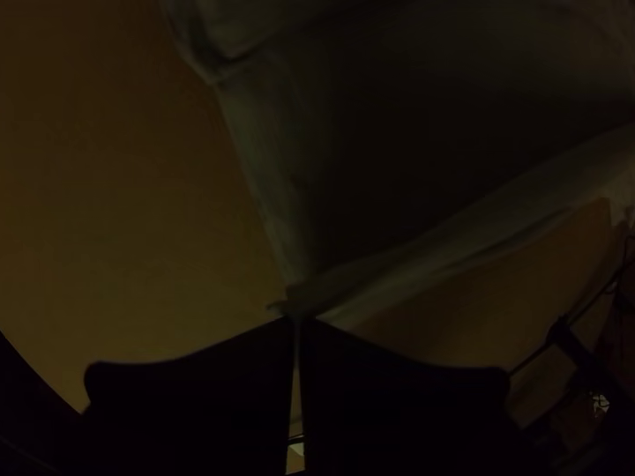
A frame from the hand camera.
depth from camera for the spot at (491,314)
0.274 meters
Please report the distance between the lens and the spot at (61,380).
0.202 meters
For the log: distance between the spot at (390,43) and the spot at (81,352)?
0.336 meters
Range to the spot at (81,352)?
0.194 meters
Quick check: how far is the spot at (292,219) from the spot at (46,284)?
0.202 meters
